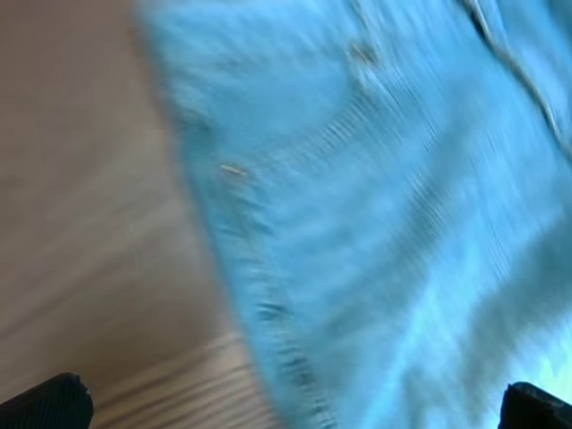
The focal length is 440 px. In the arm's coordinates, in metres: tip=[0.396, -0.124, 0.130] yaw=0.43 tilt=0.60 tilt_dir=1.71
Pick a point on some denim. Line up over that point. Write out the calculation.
Denim: pixel (451, 154)
Spot straight below the gripper: (242, 339)
Gap right in the image ≈ 0.122 m
Gap up in the image ≈ 0.108 m
Image right, in the arm's axes = (cos(yaw), sin(yaw)) = (cos(0.43), sin(0.43)) = (0.909, 0.417)
Image up, in the arm's axes = (-sin(yaw), cos(yaw)) = (-0.417, 0.909)
Move = gap right · image right + gap up · image up = 0.122 · (0.909, 0.417) + 0.108 · (-0.417, 0.909) = (0.066, 0.149) m
Goal = tip + move = (0.396, -0.124) + (0.066, 0.149) = (0.462, 0.025) m
Length of the move = √(0.066² + 0.149²) = 0.163 m
Lined up before the move (within 0.02 m)? 0.163 ≥ 0.02, so no
